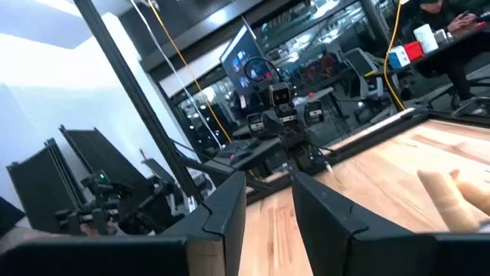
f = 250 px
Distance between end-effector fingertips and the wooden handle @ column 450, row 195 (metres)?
0.134m
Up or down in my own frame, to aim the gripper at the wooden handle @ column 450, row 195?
down
